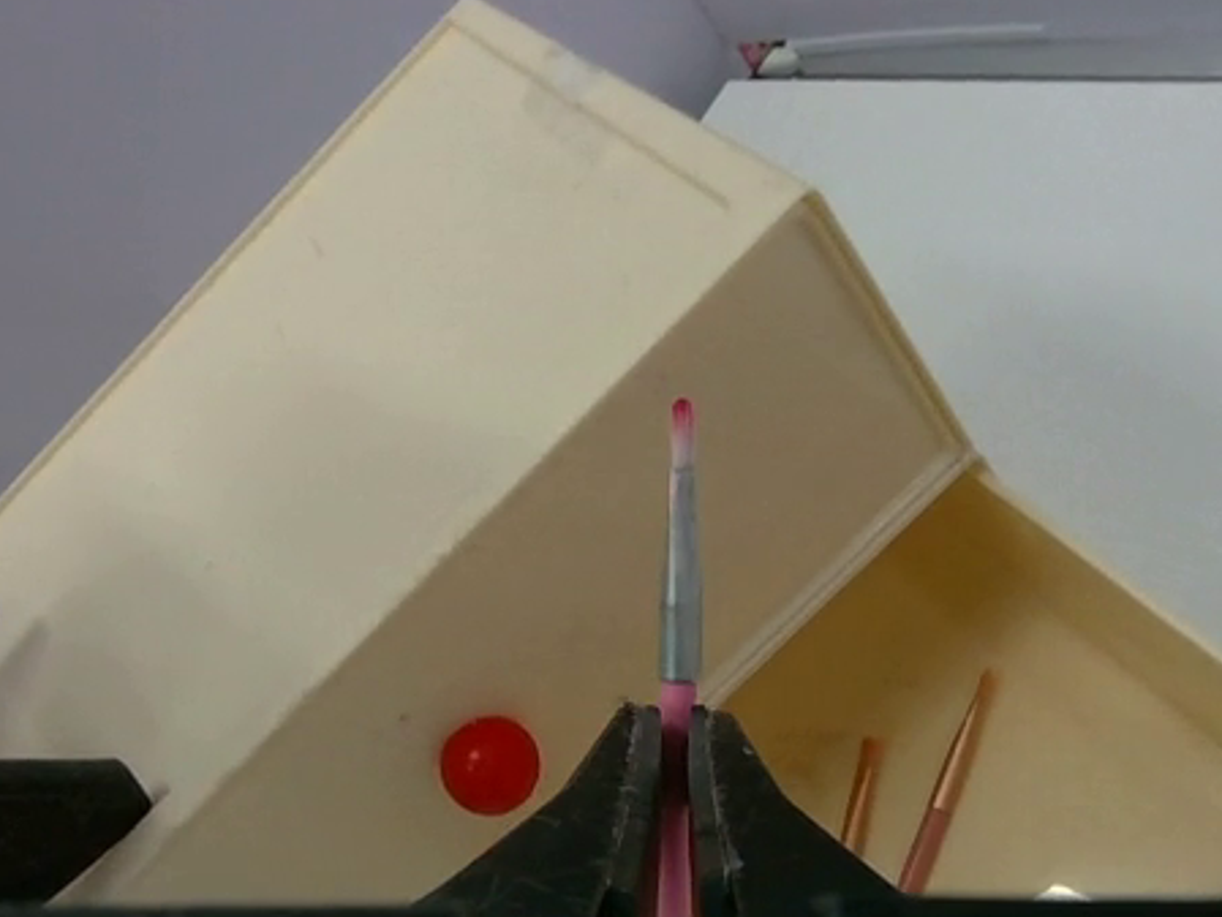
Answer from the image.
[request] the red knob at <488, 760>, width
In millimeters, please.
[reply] about 19 mm
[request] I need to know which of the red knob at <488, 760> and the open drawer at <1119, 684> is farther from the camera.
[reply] the open drawer
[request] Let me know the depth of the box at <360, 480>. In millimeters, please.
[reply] about 205 mm
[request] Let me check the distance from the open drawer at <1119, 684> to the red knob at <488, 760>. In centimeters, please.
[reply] about 15.9 cm
